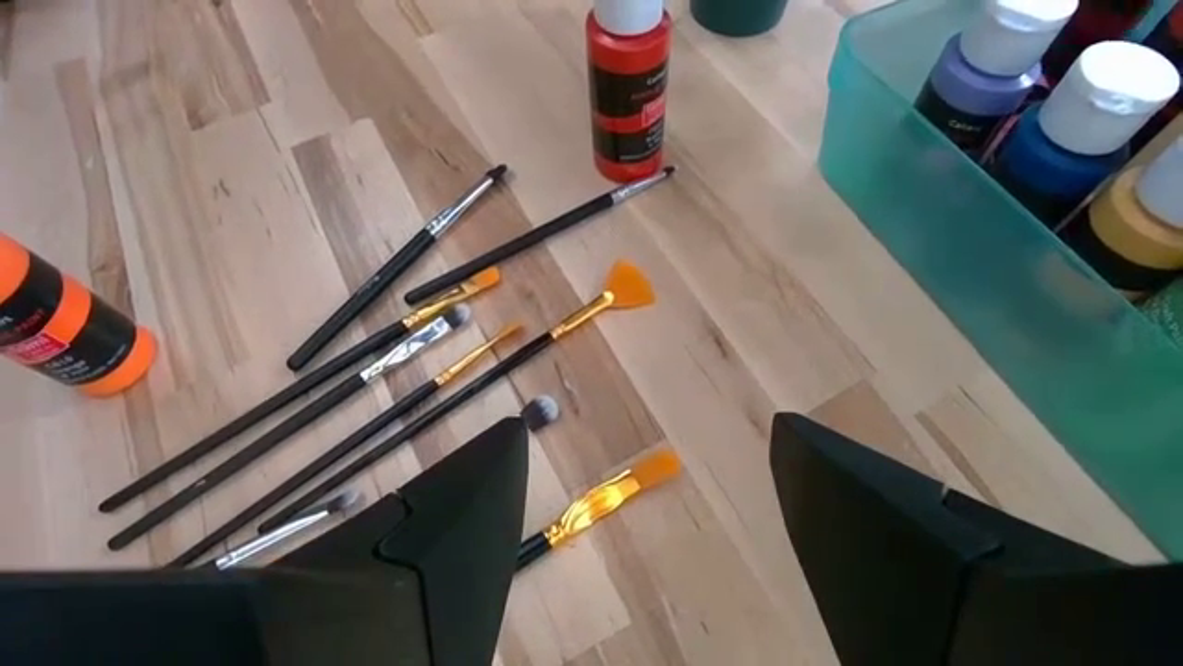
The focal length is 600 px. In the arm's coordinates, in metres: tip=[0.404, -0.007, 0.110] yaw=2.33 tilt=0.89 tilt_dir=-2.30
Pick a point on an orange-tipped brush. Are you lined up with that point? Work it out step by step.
Orange-tipped brush: at (658, 468)
Where the gripper would land if lowered straight down: (666, 554)
Gap right in the image ≈ -0.001 m
Gap up in the image ≈ 0.028 m
Image right, in the arm's axes = (cos(yaw), sin(yaw)) = (cos(2.33), sin(2.33)) = (-0.688, 0.725)
Image up, in the arm's axes = (-sin(yaw), cos(yaw)) = (-0.725, -0.688)
Move = gap right · image right + gap up · image up = -0.001 · (-0.688, 0.725) + 0.028 · (-0.725, -0.688) = (-0.020, -0.020) m
Goal = tip + move = (0.404, -0.007) + (-0.020, -0.020) = (0.384, -0.027) m
Length of the move = √((-0.020)² + (-0.020)²) = 0.028 m
Lined up (within 0.02 m)? 0.028 ≥ 0.02, so no
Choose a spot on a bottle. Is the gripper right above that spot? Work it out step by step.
Bottle: at (614, 71)
Where the gripper would land if lowered straight down: (666, 554)
Gap right in the image ≈ -0.012 m
Gap up in the image ≈ 0.169 m
Image right, in the arm's axes = (cos(yaw), sin(yaw)) = (cos(2.33), sin(2.33)) = (-0.688, 0.725)
Image up, in the arm's axes = (-sin(yaw), cos(yaw)) = (-0.725, -0.688)
Move = gap right · image right + gap up · image up = -0.012 · (-0.688, 0.725) + 0.169 · (-0.725, -0.688) = (-0.114, -0.125) m
Goal = tip + move = (0.404, -0.007) + (-0.114, -0.125) = (0.290, -0.132) m
Length of the move = √((-0.114)² + (-0.125)²) = 0.169 m
Lined up (within 0.02 m)? 0.169 ≥ 0.02, so no
